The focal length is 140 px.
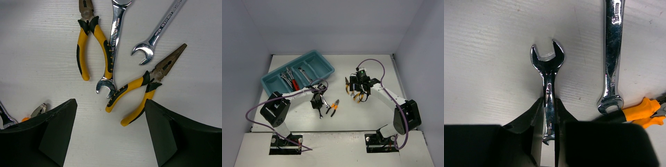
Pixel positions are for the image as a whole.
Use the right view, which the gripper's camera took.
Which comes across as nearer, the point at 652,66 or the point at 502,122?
the point at 652,66

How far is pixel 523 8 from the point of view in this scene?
0.308 feet

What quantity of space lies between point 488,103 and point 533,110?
0.07 meters

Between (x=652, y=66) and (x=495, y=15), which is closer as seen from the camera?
(x=495, y=15)

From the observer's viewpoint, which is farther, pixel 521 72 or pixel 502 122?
pixel 502 122

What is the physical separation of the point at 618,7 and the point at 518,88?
0.354 ft

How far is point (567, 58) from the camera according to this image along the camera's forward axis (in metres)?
0.12

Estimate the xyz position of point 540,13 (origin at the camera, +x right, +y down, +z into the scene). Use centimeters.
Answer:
(-1.0, -5.2, 9.6)

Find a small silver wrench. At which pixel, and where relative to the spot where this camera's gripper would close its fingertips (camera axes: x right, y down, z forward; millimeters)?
[548,66], offset (1, -34, -29)

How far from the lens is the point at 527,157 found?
0.07m

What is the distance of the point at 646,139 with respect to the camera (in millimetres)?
32

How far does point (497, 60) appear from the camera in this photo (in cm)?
11.7

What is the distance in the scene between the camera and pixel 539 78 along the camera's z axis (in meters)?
0.13

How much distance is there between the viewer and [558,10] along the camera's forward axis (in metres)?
0.10

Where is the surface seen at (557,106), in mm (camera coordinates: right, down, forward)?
(4, 17, 116)

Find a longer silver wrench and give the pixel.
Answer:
[613,52]

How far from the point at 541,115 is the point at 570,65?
5.1 centimetres

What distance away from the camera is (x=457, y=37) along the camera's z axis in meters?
0.10

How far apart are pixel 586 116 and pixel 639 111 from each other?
58 mm
